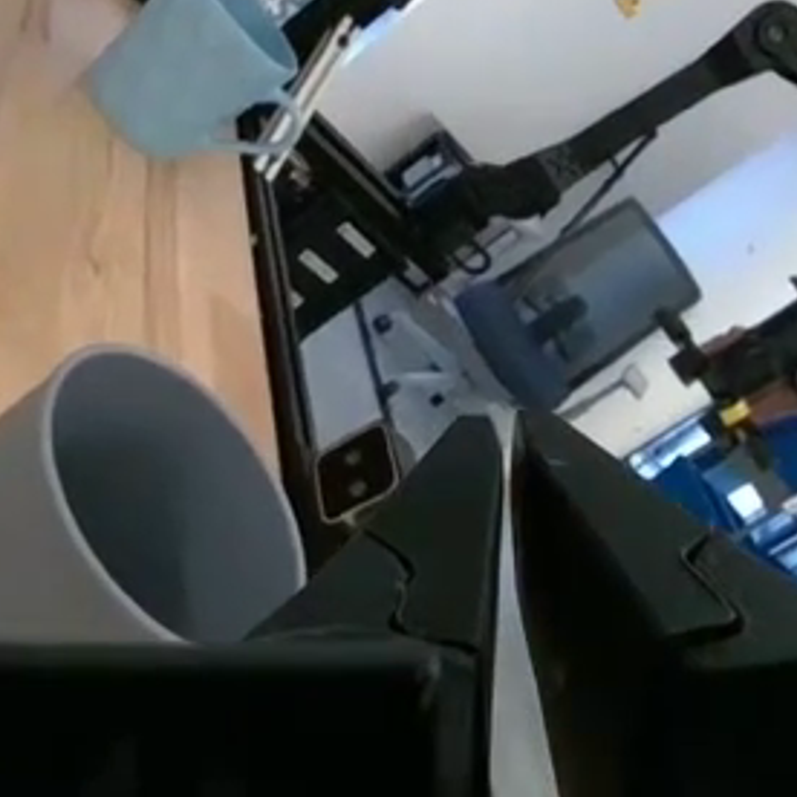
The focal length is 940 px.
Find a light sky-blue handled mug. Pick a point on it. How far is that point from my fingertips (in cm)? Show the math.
Where the fingertips would meet: pixel (482, 456), depth ≈ 11.0 cm
Light sky-blue handled mug: pixel (197, 62), depth ≈ 52.4 cm
Ahead = object depth − fingertip depth = 52.4 − 11.0 = 41.4 cm
Right of the fingertips ≈ -12.1 cm
Down from the fingertips ≈ -14.8 cm
Straight-line distance = √(ahead² + right² + down²) = √(41.4² + (-12.1)² + (-14.8)²) = 45.6 cm
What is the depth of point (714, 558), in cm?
6.9
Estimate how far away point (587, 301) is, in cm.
293.0
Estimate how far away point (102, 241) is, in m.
0.454
